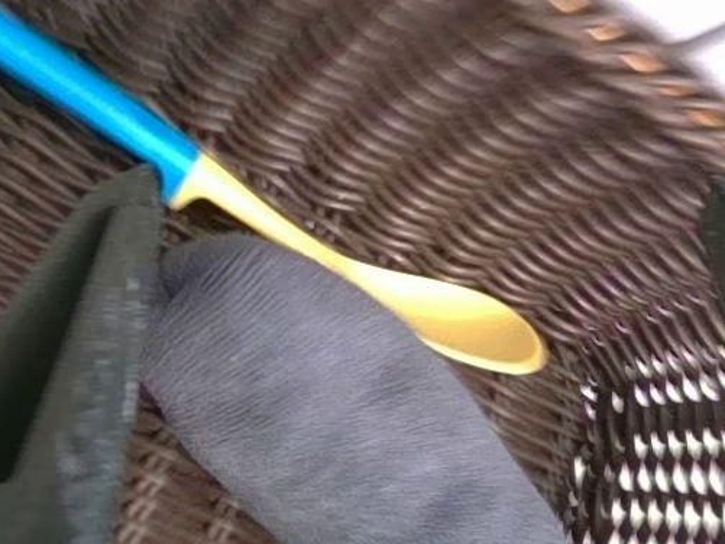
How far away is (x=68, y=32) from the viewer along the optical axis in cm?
23.5

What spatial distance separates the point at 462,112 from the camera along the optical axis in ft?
0.73

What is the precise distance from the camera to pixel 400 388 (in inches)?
7.98

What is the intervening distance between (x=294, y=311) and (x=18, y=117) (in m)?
0.09

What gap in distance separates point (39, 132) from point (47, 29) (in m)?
0.03

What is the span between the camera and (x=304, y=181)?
0.26m

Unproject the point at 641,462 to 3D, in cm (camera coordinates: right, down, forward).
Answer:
(8.1, 5.5, 27.4)

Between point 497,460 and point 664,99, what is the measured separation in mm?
90

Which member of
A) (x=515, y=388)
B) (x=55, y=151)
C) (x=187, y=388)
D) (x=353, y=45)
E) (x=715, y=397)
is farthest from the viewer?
(x=515, y=388)

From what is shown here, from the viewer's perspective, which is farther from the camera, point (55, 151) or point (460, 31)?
point (55, 151)

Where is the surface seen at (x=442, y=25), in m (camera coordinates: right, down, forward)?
(0.017, -0.053, 0.200)

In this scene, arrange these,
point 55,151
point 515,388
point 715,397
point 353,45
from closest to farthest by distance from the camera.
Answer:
point 353,45, point 55,151, point 715,397, point 515,388

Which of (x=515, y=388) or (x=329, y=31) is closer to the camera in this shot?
(x=329, y=31)

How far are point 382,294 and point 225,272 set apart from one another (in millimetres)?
84

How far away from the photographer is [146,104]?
0.25 m

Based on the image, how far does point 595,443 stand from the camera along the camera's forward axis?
11.37 inches

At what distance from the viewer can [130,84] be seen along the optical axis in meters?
0.24

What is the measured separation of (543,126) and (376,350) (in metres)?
0.07

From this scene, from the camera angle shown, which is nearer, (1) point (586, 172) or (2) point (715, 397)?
(1) point (586, 172)

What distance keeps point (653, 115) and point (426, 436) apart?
0.09 metres

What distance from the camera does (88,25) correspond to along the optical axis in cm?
23.0

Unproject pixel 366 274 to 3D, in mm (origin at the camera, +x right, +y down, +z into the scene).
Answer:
(1, 0, 266)

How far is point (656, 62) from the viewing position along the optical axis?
196 millimetres
